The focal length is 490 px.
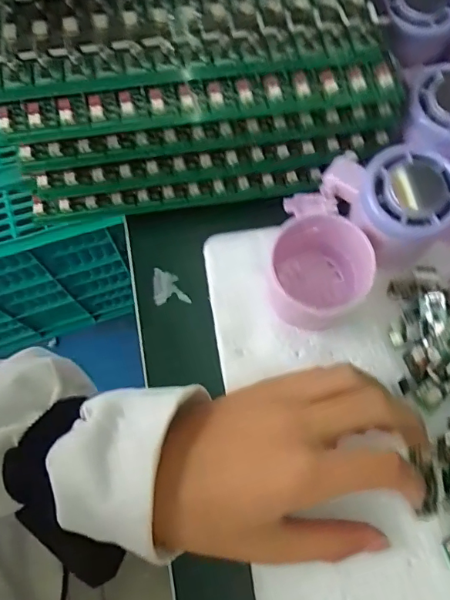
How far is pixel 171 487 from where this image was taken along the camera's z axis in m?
0.230

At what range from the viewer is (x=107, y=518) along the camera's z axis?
22.2 cm

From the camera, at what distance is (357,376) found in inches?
9.79

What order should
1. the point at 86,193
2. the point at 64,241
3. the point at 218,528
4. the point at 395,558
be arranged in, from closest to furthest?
the point at 218,528 < the point at 395,558 < the point at 86,193 < the point at 64,241

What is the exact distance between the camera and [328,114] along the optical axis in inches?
10.95

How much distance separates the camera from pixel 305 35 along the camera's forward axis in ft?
0.887

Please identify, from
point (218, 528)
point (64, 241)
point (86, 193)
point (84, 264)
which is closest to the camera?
point (218, 528)

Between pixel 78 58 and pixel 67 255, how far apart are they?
52.0 centimetres

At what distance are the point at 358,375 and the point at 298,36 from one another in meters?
0.187

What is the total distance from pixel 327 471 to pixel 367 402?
0.136 feet

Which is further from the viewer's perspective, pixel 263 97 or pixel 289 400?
pixel 263 97

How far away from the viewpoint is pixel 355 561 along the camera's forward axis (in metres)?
0.256

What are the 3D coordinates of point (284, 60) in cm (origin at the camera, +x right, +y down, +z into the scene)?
(3.3, -13.2, 26.9)

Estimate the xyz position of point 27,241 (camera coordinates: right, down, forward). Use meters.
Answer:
(-0.269, -0.080, 0.686)

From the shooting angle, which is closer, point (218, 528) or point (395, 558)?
point (218, 528)

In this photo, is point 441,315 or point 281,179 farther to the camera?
point 281,179

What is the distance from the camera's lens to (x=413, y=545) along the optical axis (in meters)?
0.259

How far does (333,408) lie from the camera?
0.779 ft

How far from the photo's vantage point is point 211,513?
226 millimetres

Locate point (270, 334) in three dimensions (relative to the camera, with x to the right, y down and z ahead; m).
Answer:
(0.028, 0.021, 0.297)

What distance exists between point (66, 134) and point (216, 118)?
79mm

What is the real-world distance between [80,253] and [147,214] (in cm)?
48.6

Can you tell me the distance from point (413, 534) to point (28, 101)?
30.9 centimetres
